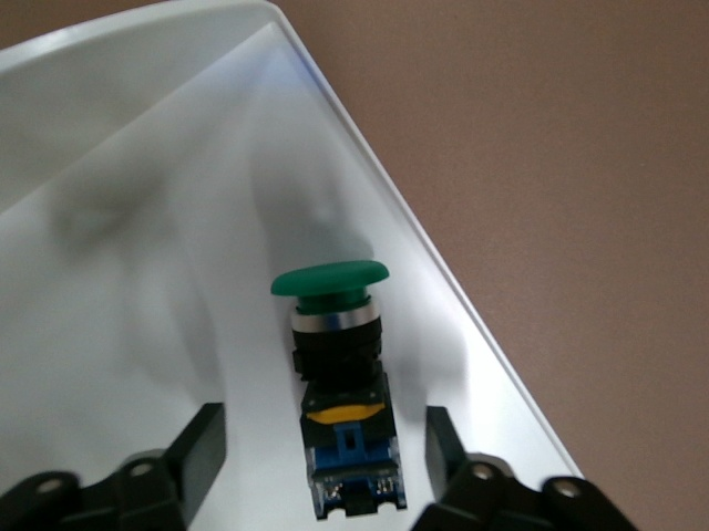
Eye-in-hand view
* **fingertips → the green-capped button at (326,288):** 61 millimeters
